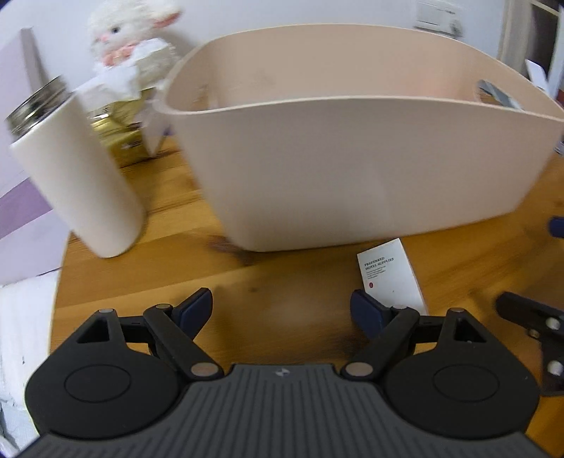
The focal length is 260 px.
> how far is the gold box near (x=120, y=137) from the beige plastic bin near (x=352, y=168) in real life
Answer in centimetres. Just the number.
26.8
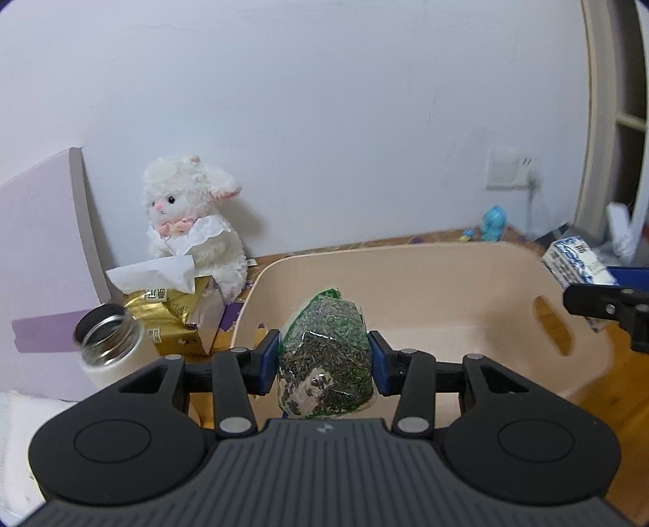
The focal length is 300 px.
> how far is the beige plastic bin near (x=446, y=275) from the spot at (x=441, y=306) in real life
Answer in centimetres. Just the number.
4.0
